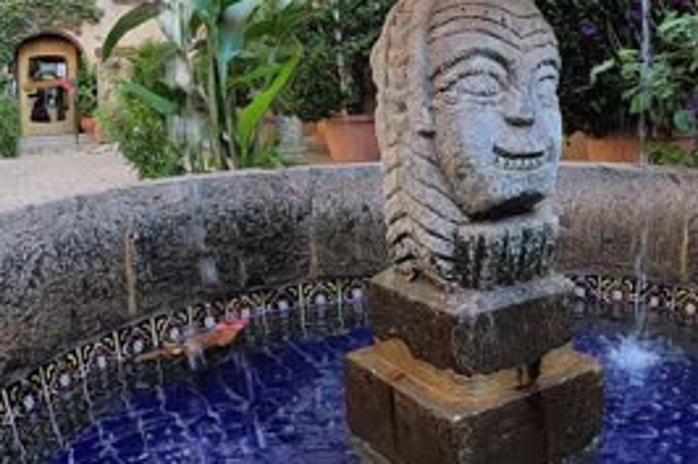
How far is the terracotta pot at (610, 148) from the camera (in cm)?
607.0
